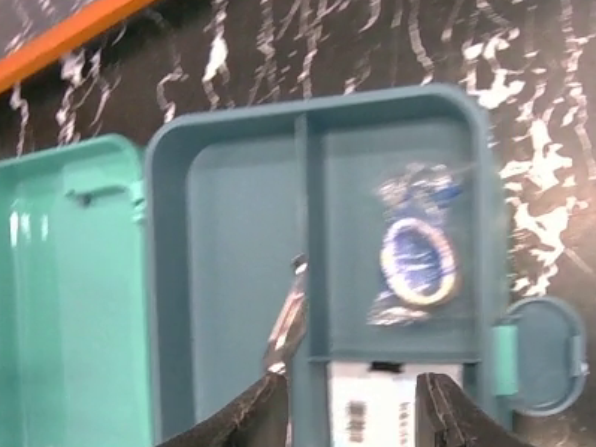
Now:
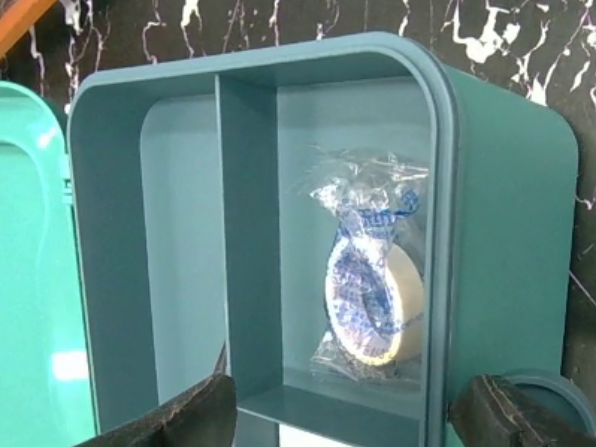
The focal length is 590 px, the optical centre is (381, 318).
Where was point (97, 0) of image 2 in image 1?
[106, 56]
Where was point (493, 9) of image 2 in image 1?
[502, 71]
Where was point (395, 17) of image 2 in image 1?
[416, 76]
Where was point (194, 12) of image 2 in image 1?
[221, 68]
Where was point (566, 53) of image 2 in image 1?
[560, 99]
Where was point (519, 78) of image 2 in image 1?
[523, 118]
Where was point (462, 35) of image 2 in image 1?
[477, 88]
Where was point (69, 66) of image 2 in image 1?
[63, 113]
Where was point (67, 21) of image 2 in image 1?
[65, 74]
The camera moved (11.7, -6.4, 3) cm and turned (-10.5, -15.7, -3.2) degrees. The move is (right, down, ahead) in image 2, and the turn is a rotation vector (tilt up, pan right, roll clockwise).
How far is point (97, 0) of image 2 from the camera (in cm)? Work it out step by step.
Same point in image 1: (106, 56)
Lens distortion: small
With the camera's turn undone = (106, 56) rotated by (10.5, 15.7, 3.2) degrees = (285, -68)
Disparity in x = 285 - 97 = 188 px
Pixels from centre = 285 - 381 = -96 px
Depth = (focal length × move right - pixels from centre × move ahead) / disparity = (590 × 11.7 - (-96) × 3) / 188 = (6903 - (-288)) / 188 = 7191 / 188 = 38.2 cm
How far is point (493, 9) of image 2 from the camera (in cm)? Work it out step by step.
Same point in image 1: (502, 71)
Lens distortion: small
With the camera's turn undone = (502, 71) rotated by (10.5, 15.7, 3.2) degrees = (732, -93)
Disparity in x = 732 - 493 = 239 px
Pixels from centre = 732 - 381 = 351 px
Depth = (focal length × move right - pixels from centre × move ahead) / disparity = (590 × 11.7 - 351 × 3) / 239 = (6903 - 1053) / 239 = 5850 / 239 = 24.5 cm
